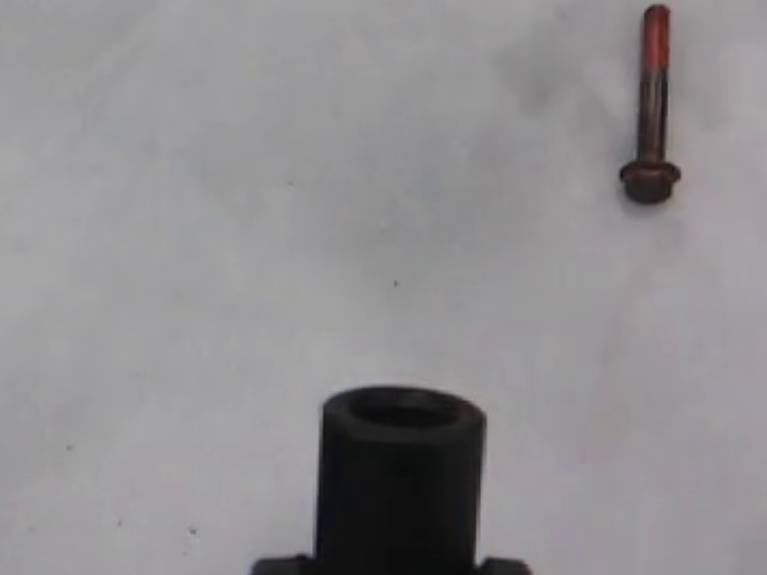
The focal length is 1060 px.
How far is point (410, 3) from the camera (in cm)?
38.6
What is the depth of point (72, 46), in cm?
37.9
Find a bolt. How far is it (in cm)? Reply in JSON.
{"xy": [647, 179], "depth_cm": 35.9}
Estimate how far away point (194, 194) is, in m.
0.368
